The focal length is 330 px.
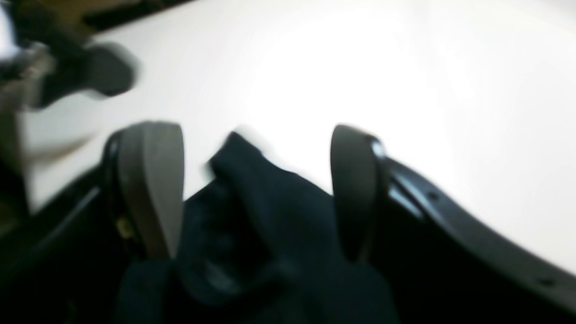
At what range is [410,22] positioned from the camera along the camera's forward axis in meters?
0.433

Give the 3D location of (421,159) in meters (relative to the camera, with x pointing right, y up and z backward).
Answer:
(0.117, 0.002, -0.301)

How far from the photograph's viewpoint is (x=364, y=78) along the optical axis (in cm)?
36.6

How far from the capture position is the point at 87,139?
1.019ft

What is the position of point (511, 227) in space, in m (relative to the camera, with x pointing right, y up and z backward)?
(0.169, -0.050, -0.264)

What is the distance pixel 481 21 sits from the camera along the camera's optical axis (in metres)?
0.436

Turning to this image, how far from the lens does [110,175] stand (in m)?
0.076

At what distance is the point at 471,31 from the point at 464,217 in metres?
0.432

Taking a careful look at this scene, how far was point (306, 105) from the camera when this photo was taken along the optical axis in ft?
1.119

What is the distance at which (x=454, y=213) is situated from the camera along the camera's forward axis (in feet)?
0.230

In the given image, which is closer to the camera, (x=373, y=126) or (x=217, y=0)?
(x=373, y=126)

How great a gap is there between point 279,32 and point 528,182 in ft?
1.012

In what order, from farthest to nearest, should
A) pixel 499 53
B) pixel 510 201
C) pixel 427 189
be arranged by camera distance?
1. pixel 499 53
2. pixel 510 201
3. pixel 427 189

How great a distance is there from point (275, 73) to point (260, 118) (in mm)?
71

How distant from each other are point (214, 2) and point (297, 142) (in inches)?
11.30

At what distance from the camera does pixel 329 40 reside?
0.410 meters

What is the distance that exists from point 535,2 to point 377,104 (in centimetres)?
30.2

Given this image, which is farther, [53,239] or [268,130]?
[268,130]

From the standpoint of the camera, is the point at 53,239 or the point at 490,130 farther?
the point at 490,130

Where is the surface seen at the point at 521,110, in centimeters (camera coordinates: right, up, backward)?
(22.5, 5.0, -34.0)

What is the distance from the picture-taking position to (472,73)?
1.226 feet

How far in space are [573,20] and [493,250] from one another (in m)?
0.524

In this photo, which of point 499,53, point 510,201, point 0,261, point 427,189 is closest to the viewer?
point 0,261
